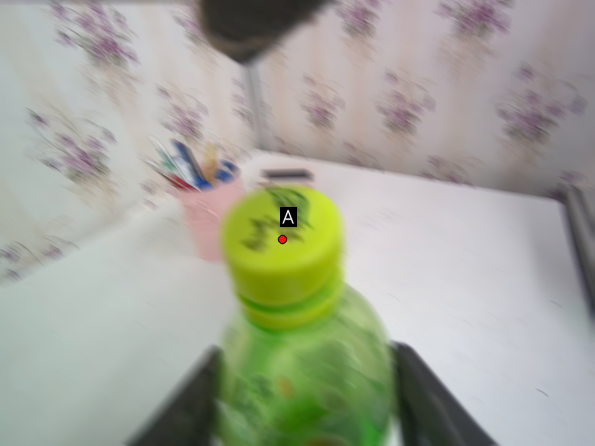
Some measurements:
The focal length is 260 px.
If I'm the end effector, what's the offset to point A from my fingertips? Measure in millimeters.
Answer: Left: 8 millimeters / up: 54 millimeters / back: 9 millimeters
